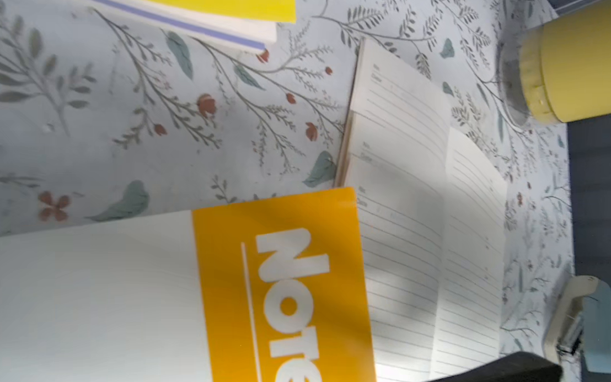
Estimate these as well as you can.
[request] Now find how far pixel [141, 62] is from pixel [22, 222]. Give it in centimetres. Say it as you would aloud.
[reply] nine centimetres
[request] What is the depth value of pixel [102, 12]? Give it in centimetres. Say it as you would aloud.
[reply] sixteen centimetres
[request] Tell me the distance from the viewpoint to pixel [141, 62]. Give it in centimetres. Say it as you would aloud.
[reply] seventeen centimetres
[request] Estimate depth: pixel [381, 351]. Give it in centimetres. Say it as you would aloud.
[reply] twenty-eight centimetres
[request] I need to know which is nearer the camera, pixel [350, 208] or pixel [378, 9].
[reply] pixel [350, 208]
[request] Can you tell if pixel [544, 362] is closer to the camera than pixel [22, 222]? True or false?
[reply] false
